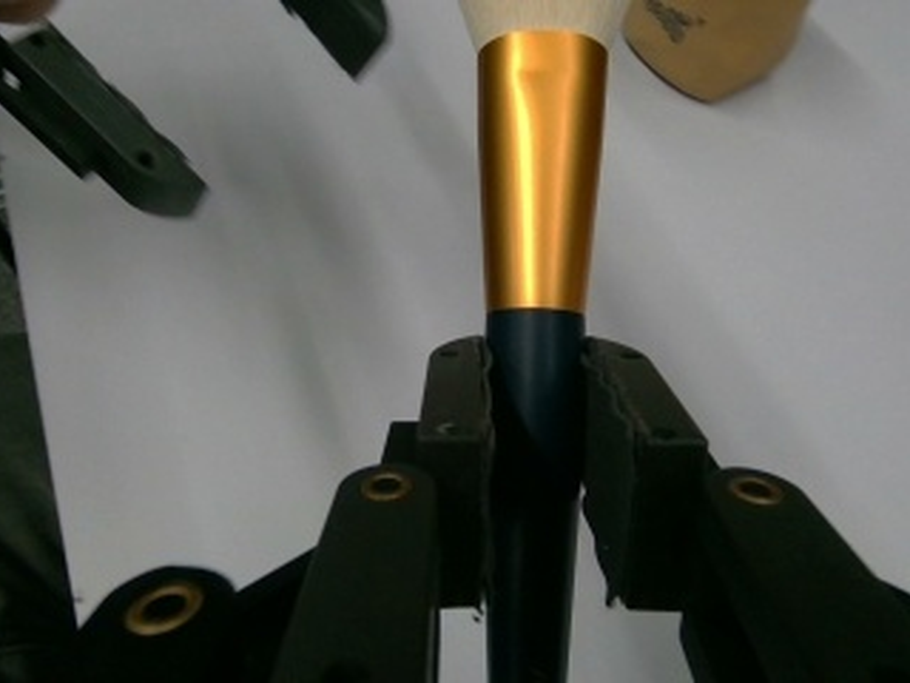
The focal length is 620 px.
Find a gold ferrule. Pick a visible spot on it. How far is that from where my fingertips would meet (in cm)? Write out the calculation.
Where the fingertips would meet: pixel (519, 377), depth ≈ 11.2 cm
Gold ferrule: pixel (541, 64), depth ≈ 8.7 cm
Ahead = object depth - fingertip depth = 8.7 - 11.2 = -2.5 cm
Right of the fingertips ≈ 0.1 cm
Down from the fingertips ≈ -4.6 cm
Total distance = √(ahead² + right² + down²) = √((-2.5)² + 0.1² + (-4.6)²) = 5.2 cm
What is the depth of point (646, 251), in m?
0.261
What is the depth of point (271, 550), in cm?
20.6
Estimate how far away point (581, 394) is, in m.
0.088
